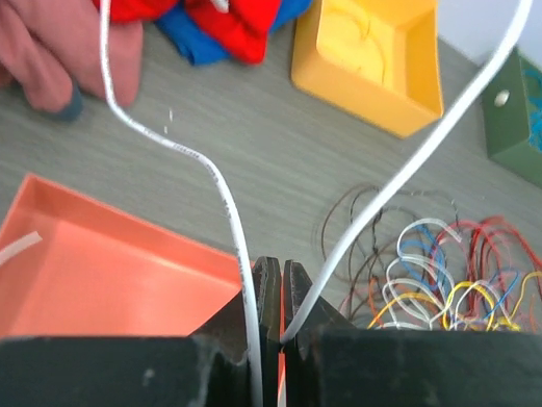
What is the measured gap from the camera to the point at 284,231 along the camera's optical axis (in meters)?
0.392

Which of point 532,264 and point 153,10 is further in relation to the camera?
point 532,264

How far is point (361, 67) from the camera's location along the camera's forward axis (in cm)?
53.2

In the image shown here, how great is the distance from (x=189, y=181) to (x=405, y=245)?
0.253 metres

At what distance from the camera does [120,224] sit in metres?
0.285

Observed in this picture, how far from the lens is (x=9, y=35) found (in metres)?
0.255

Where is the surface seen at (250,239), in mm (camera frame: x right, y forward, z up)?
(-18, 372, -33)

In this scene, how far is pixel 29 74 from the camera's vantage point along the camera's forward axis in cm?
27.3

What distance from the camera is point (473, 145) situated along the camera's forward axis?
1.968 feet

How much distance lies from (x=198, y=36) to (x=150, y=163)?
0.139 m

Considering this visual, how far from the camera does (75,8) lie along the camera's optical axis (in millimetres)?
287

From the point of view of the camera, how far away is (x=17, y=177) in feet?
0.989

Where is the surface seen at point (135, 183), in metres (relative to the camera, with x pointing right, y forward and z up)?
(-0.111, 0.341, 0.016)

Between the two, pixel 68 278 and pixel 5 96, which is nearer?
pixel 68 278

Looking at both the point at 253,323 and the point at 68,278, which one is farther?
the point at 68,278

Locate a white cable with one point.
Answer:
(444, 125)

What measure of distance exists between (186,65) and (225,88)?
0.140ft

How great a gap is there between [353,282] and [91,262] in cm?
24.2
